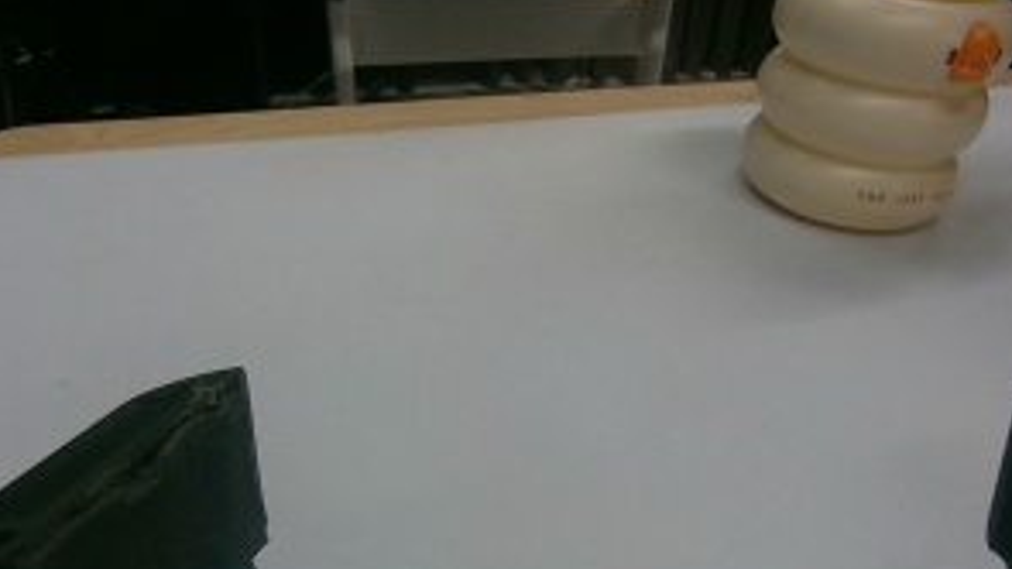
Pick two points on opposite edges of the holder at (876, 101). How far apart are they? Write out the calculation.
True size ≈ 9.8 cm
Edges: (758, 71), (983, 121)
Size in the image = √((983 - 758)² + (121 - 71)²) = 230 px
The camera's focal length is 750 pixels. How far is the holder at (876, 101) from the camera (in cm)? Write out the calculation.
Distance from the camera = focal length × true size / size in the image = 750 × 9.8 / 230 = 32.0 cm
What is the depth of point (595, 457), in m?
0.220
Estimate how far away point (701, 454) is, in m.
0.224
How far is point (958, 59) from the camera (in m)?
0.289
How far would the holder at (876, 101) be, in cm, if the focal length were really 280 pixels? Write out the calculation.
Distance from the camera = focal length × true size / size in the image = 280 × 9.8 / 230 = 11.9 cm
